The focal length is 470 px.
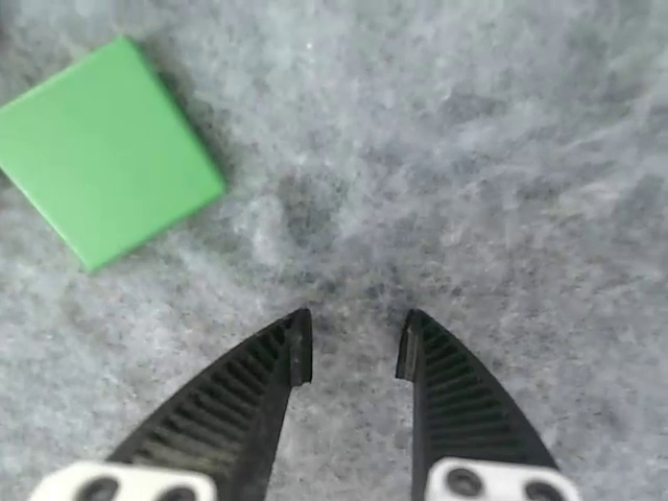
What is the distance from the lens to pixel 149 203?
3.91 inches

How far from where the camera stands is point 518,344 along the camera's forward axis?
4.96 inches

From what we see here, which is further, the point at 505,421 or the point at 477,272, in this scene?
the point at 477,272

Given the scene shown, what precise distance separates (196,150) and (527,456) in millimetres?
85

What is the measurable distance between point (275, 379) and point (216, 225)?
3.8 cm

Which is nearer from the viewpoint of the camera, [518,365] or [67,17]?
[67,17]

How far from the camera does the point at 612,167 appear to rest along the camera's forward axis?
109mm

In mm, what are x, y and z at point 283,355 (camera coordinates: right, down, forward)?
(-14, 24, 107)

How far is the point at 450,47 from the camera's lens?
99mm

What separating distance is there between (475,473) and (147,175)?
0.083 m

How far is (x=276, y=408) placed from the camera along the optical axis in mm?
102

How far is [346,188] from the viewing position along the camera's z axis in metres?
0.108

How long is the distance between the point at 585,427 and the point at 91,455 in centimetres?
14.0

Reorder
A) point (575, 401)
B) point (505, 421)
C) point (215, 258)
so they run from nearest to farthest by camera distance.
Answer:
point (505, 421) < point (215, 258) < point (575, 401)

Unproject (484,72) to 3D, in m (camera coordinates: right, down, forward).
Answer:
(0.030, -0.038, 0.101)

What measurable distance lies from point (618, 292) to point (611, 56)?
2.28 inches

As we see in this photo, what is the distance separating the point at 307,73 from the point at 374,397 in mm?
85

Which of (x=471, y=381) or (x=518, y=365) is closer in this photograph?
(x=471, y=381)

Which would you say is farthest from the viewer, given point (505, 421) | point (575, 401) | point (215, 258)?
point (575, 401)

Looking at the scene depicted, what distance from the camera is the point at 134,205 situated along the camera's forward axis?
9.9 cm

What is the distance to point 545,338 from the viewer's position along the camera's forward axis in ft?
0.413

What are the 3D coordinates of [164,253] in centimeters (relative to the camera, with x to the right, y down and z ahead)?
(-4.3, 0.1, 11.2)

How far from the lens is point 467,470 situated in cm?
7.5
